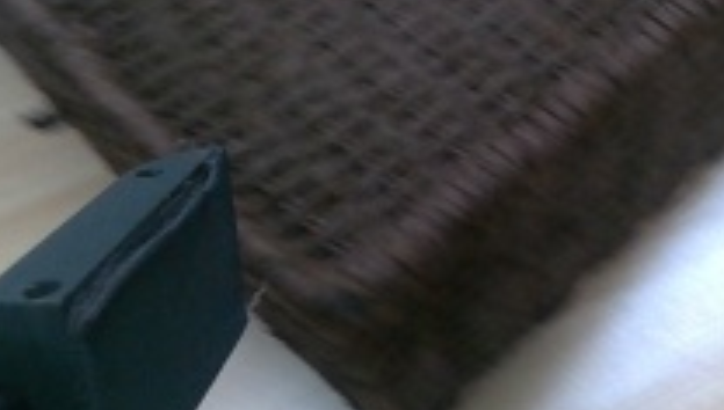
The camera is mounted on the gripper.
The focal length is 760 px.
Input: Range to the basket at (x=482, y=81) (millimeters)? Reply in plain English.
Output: In this image, the depth of the basket at (x=482, y=81) is roughly 277 mm.
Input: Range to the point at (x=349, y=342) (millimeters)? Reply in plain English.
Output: In this image, the depth of the point at (x=349, y=342) is roughly 169 mm.
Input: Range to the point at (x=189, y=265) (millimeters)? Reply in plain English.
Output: In this image, the depth of the point at (x=189, y=265) is roughly 91 mm.
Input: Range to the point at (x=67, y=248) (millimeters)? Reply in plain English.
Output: In this image, the depth of the point at (x=67, y=248) is roughly 81 mm.
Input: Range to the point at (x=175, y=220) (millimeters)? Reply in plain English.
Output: In this image, the depth of the point at (x=175, y=220) is roughly 88 mm.
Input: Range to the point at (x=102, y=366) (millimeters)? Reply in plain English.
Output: In this image, the depth of the point at (x=102, y=366) is roughly 75 mm.
